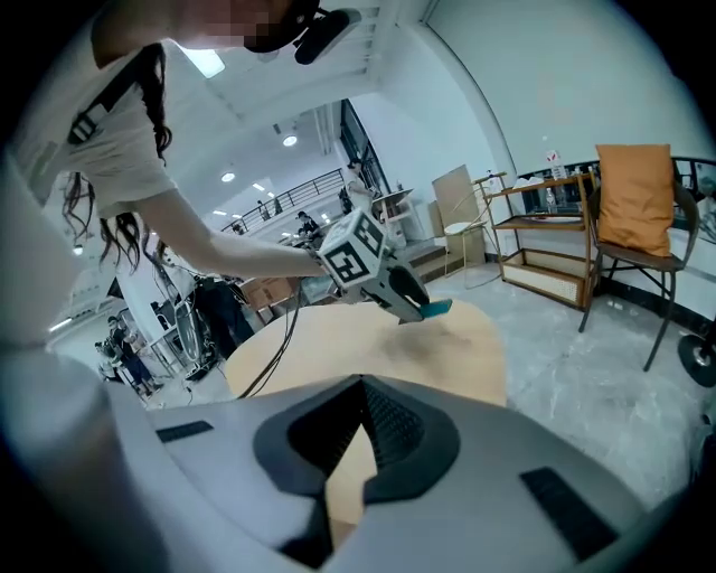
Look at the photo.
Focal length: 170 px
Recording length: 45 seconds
I'm trying to tell which is farther from the camera, pixel <420, 257> or pixel <510, 331>.

Pixel <420, 257> is deeper.

Can you tell me whether pixel <452, 287> or the tabletop at <449, 347> is closer to the camera?

The nearer one is the tabletop at <449, 347>.

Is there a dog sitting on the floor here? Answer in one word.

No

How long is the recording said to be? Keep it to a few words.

45 seconds

Of pixel <508, 283> and pixel <405, 194>, which has the smaller depth?

The closer one is pixel <508, 283>.

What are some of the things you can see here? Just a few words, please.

Grippers, a round table, chairs, a cushion, people

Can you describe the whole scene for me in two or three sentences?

A person in a white short-sleeved top reaches over a light wooden table with a gripper that carries black-and-white square markers. Another gripper with dark jaws fills the foreground. Behind them is a bright, spacious room with chairs, a wooden cart, an upper railing and other people in the background.

camera-to-pixel <426, 287> minus camera-to-point at <439, 306>? Measure in metres.

That's about 1.357 meters.

